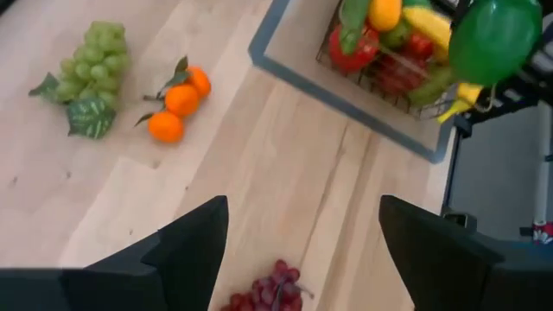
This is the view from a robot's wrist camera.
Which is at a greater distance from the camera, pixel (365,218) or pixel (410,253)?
Pixel (365,218)
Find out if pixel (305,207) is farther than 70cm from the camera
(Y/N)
N
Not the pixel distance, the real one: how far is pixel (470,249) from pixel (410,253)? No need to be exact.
Approximately 2cm
